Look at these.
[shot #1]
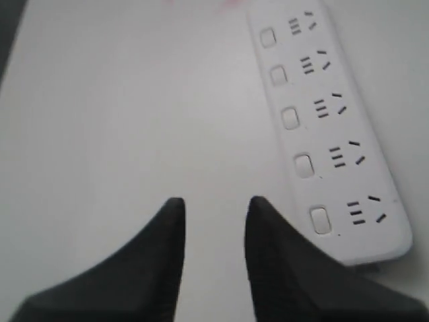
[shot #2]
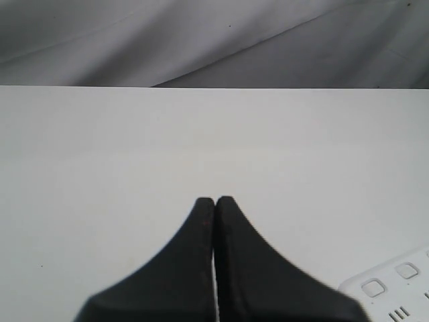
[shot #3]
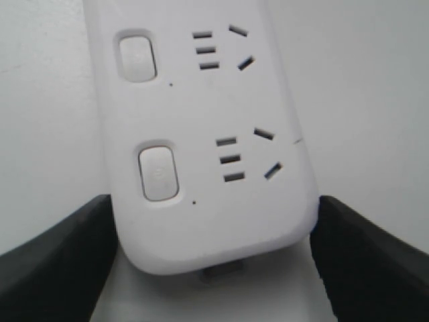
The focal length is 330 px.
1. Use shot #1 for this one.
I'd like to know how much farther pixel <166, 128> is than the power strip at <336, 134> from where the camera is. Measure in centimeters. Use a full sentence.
The camera's distance to pixel <166, 128> is greater than its distance to the power strip at <336, 134> by 12.3 cm.
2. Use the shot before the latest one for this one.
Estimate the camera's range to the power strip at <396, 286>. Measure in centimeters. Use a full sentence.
The camera depth at the power strip at <396, 286> is 26.3 cm.
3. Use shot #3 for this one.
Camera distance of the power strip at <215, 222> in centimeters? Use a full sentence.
Measured from the camera, the power strip at <215, 222> is 9.5 cm away.
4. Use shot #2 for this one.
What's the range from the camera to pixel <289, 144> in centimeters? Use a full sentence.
Pixel <289, 144> has a depth from the camera of 51.4 cm.
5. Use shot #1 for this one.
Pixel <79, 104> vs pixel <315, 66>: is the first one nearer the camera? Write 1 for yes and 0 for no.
0
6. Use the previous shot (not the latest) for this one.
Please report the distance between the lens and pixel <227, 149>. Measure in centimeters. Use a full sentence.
The camera depth at pixel <227, 149> is 49.4 cm.
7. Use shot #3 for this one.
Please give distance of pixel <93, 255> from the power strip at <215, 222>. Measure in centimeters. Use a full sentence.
The real-world distance between pixel <93, 255> and the power strip at <215, 222> is approximately 3.4 cm.
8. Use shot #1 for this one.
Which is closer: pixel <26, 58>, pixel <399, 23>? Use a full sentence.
Of pixel <26, 58> and pixel <399, 23>, nearest the camera position is pixel <399, 23>.
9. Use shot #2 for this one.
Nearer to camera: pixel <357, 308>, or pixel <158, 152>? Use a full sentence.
For pixel <357, 308> versus pixel <158, 152>, closer to the camera is pixel <357, 308>.
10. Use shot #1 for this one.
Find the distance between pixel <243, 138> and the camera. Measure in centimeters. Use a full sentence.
The range from the camera to pixel <243, 138> is 32.7 cm.
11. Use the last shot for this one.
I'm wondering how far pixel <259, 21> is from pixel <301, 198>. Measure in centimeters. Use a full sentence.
The distance separating pixel <301, 198> and pixel <259, 21> is roughly 6.3 cm.
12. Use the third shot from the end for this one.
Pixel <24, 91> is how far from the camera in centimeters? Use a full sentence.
Pixel <24, 91> has a depth from the camera of 52.1 cm.
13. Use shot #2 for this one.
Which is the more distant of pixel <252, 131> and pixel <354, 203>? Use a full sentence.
Of pixel <252, 131> and pixel <354, 203>, the one with the larger depth is pixel <252, 131>.
